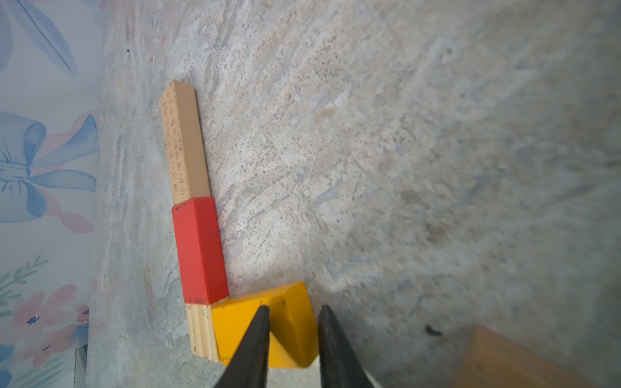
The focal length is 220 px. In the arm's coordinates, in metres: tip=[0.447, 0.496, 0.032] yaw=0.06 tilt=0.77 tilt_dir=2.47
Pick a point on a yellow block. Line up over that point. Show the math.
Yellow block: at (235, 330)
Going straight down, the gripper lands at: (298, 317)
Gap right in the image ≈ -0.036 m
Gap up in the image ≈ -0.016 m
Image right, in the arm's axes = (cos(yaw), sin(yaw)) = (cos(0.06), sin(0.06)) = (0.998, 0.060)
Image up, in the arm's axes = (-sin(yaw), cos(yaw)) = (-0.060, 0.998)
Move = gap right * image right + gap up * image up = -0.036 * (0.998, 0.060) + (-0.016) * (-0.060, 0.998) = (-0.035, -0.018) m
Goal = tip + move = (0.447, 0.496) + (-0.035, -0.018) = (0.412, 0.478) m
Distance to move = sqrt((-0.035)^2 + (-0.018)^2) = 0.039 m
Lined up before the move (within 0.02 m)? 0.039 >= 0.02, so no
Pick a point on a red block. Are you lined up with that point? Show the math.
Red block: at (199, 250)
Going straight down, the gripper lands at: (298, 317)
Gap right in the image ≈ -0.069 m
Gap up in the image ≈ 0.018 m
Image right, in the arm's axes = (cos(yaw), sin(yaw)) = (cos(0.06), sin(0.06)) = (0.998, 0.060)
Image up, in the arm's axes = (-sin(yaw), cos(yaw)) = (-0.060, 0.998)
Move = gap right * image right + gap up * image up = -0.069 * (0.998, 0.060) + 0.018 * (-0.060, 0.998) = (-0.070, 0.014) m
Goal = tip + move = (0.447, 0.496) + (-0.070, 0.014) = (0.377, 0.510) m
Distance to move = sqrt((-0.070)^2 + 0.014^2) = 0.071 m
Lined up (within 0.02 m)? 0.071 >= 0.02, so no
